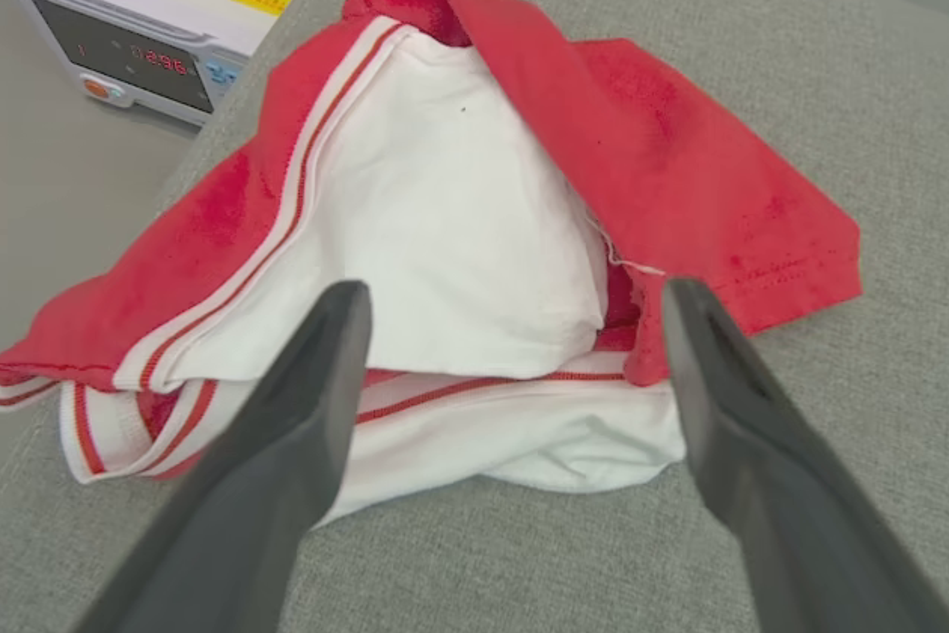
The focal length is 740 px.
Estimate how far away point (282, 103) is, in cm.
25.6
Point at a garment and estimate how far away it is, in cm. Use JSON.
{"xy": [493, 168], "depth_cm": 22.4}
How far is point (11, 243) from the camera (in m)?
0.67
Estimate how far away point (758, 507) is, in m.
0.07
